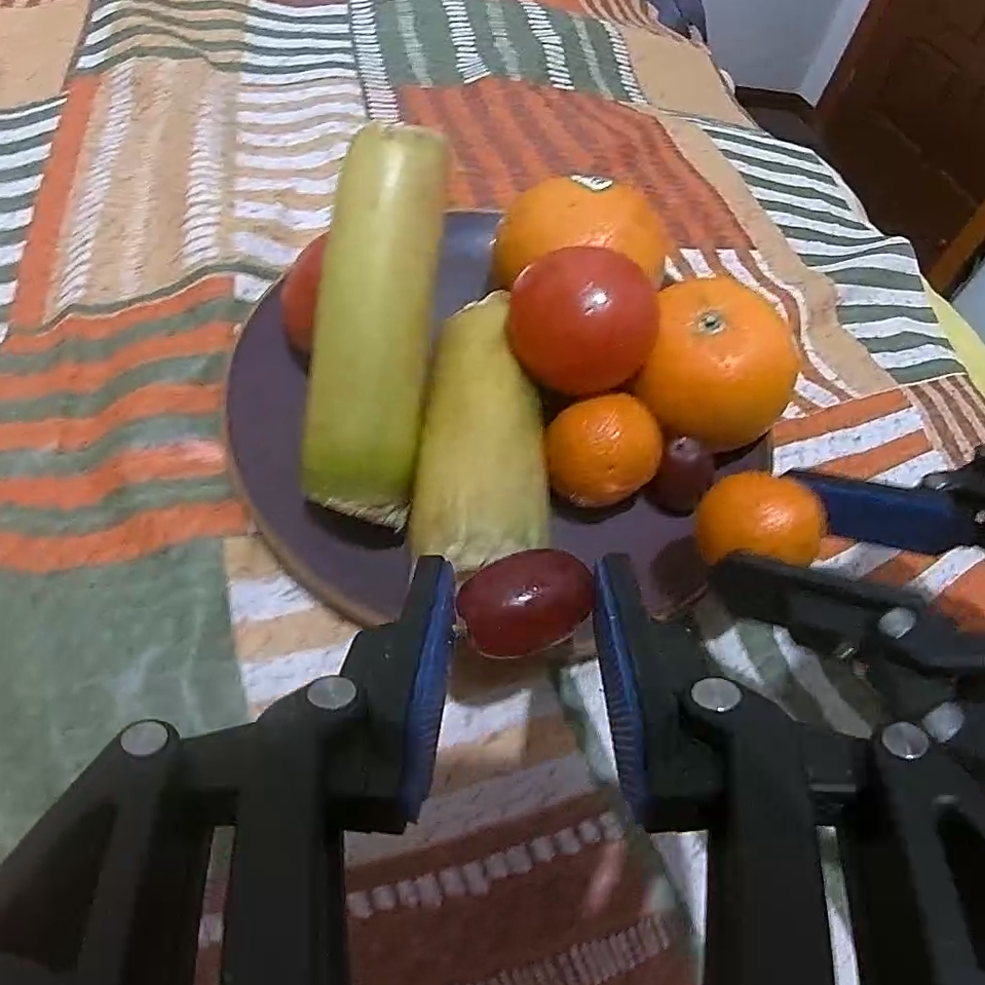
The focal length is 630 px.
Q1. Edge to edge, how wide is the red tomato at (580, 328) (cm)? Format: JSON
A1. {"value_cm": 4.5}

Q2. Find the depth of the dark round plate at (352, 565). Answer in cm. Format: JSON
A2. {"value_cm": 16.9}

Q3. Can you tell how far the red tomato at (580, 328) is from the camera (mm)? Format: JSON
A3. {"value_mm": 178}

